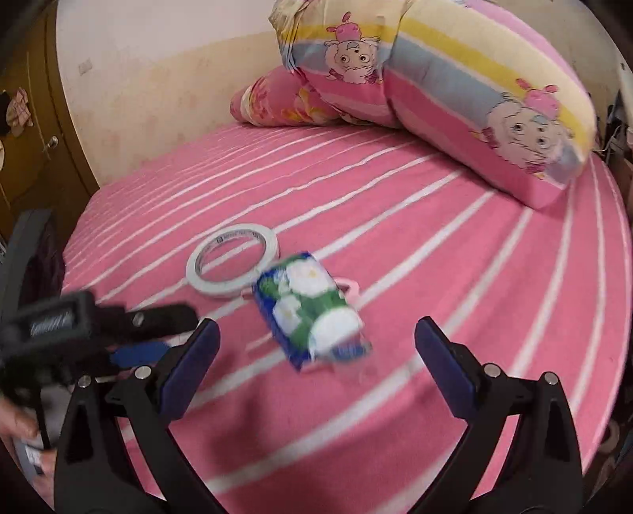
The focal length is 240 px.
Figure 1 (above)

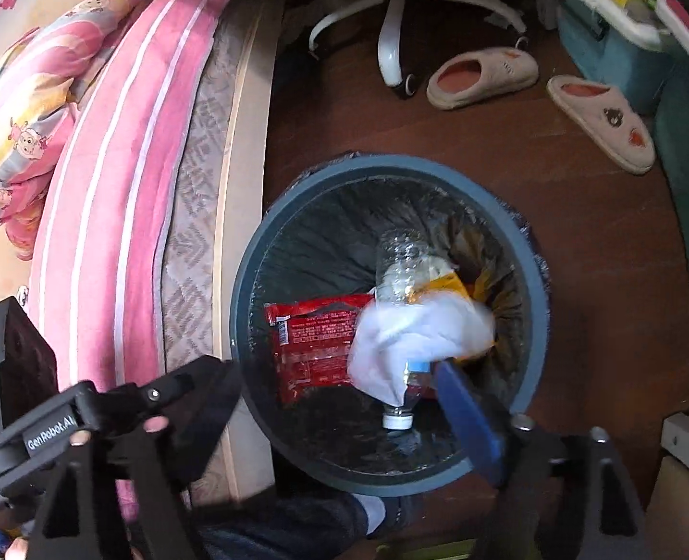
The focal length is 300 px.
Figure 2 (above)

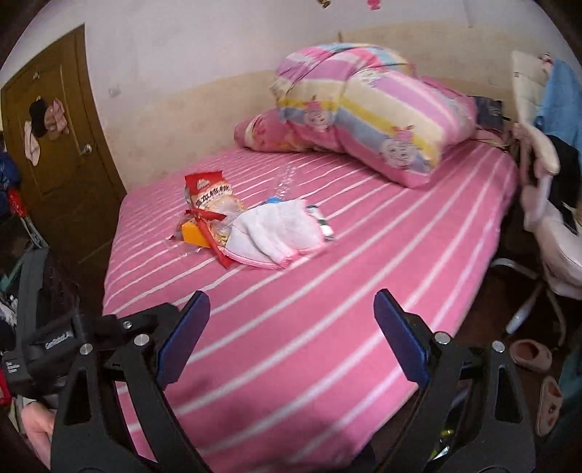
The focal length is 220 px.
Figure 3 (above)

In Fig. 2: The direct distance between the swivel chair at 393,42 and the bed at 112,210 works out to 583 millimetres.
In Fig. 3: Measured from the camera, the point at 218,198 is 457 millimetres away.
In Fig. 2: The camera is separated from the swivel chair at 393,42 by 457 millimetres.
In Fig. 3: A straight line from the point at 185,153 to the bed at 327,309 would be 1676 millimetres long.
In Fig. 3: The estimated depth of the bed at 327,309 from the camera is 304 millimetres.
